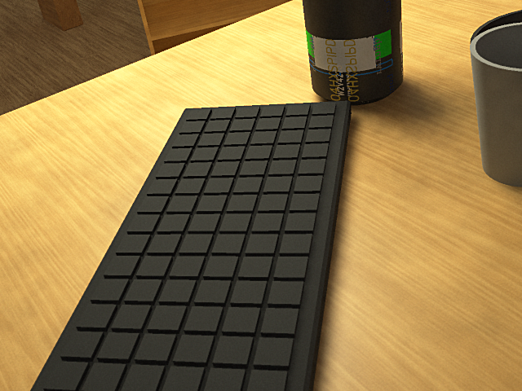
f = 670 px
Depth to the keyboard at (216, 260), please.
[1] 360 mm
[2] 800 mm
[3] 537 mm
[1] 360 mm
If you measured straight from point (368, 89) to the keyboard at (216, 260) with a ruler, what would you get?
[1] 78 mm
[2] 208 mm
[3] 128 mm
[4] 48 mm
[2] 208 mm
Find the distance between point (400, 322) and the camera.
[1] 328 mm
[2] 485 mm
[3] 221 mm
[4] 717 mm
[1] 328 mm
